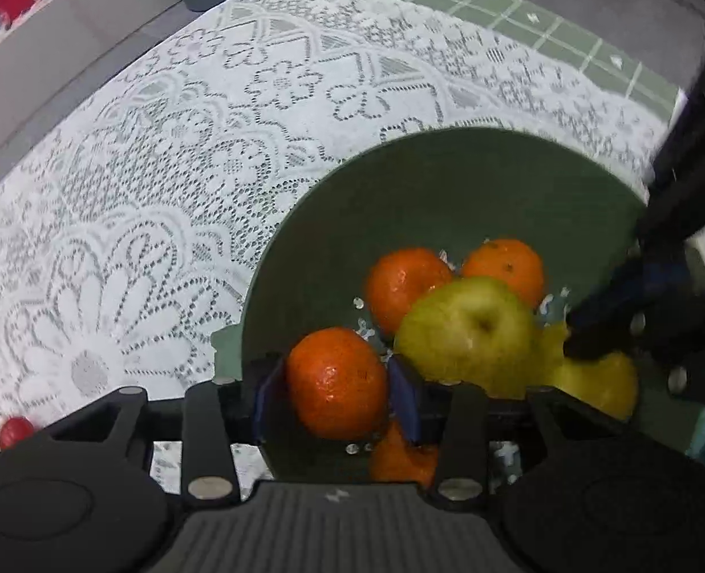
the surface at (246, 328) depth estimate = 15.7 cm.
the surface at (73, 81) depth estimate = 110.3 cm.
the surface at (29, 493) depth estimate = 4.7 cm.
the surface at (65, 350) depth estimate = 24.9 cm.
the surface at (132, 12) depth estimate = 110.8 cm.
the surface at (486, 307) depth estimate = 15.5 cm.
